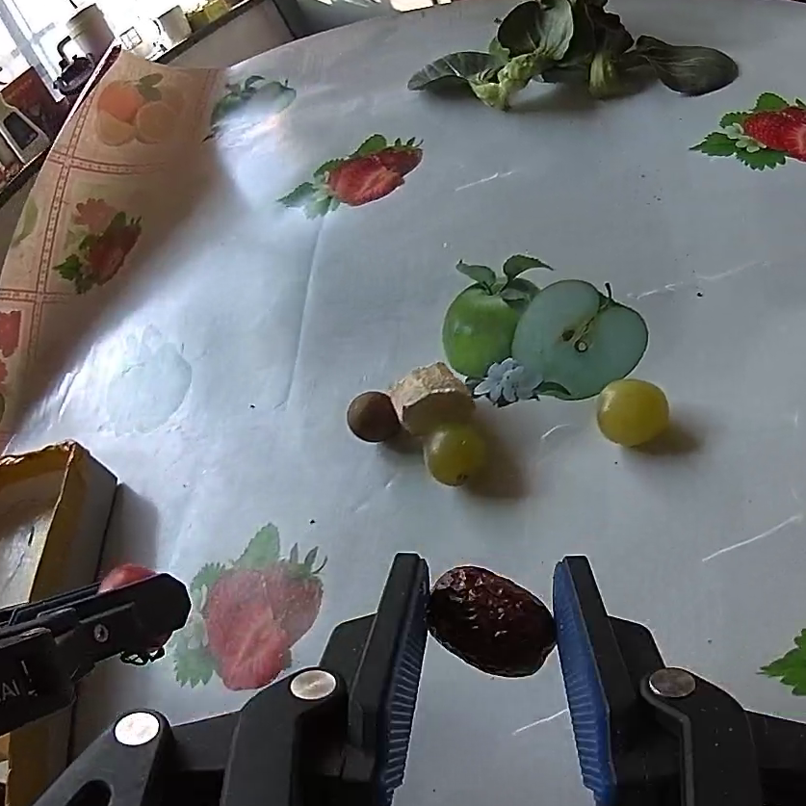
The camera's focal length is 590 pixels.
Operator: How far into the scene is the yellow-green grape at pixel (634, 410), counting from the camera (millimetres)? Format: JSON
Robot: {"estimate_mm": 207}
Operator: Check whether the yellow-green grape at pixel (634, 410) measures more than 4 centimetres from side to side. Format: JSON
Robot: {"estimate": false}
